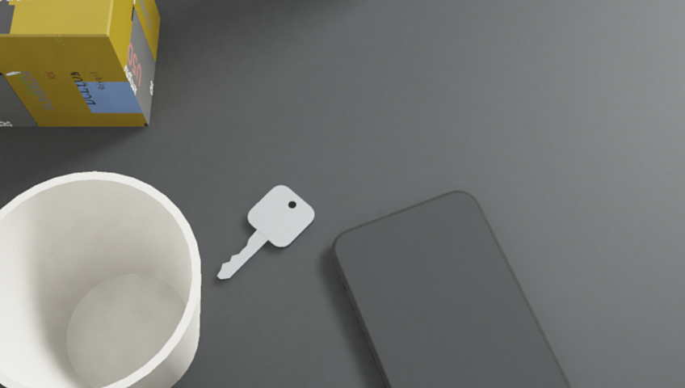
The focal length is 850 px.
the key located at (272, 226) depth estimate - 389 millimeters
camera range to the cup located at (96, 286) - 377 millimeters
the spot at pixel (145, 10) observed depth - 407 millimeters
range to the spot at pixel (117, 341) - 367 millimeters
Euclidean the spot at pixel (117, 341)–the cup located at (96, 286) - 27 millimeters
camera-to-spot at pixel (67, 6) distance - 349 millimeters
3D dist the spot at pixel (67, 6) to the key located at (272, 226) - 129 millimeters
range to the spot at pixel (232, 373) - 365 millimeters
